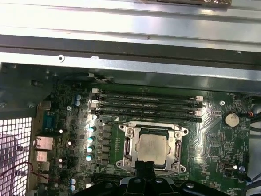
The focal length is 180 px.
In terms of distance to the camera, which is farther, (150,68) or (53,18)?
(53,18)

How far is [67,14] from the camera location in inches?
11.71

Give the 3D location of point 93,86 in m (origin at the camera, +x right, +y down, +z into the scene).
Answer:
(-0.055, -0.017, 0.266)

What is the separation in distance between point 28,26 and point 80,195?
0.30 metres

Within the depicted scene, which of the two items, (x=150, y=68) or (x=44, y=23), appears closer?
(x=150, y=68)

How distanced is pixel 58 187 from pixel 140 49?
0.817 feet

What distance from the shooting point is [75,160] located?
0.861 ft

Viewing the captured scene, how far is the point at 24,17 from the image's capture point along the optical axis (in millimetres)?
298

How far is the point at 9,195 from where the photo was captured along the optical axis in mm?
198

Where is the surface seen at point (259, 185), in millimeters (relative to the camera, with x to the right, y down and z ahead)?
(165, 112, 220)

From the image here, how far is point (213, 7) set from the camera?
0.29 meters

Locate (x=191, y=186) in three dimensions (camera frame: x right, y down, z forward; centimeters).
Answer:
(3.7, 5.4, 10.4)

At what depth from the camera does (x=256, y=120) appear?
0.869ft

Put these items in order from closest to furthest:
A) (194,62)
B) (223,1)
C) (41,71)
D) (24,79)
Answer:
1. (194,62)
2. (24,79)
3. (41,71)
4. (223,1)

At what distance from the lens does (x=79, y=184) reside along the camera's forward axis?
0.853 feet

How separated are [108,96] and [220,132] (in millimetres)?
174

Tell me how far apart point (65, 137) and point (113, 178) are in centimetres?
9.4

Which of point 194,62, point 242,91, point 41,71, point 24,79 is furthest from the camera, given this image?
point 242,91

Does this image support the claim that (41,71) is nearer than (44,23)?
Yes

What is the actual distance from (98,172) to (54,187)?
72 millimetres

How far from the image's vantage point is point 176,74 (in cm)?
11.9

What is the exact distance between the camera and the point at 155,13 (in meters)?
0.29

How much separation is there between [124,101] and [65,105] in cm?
8.8
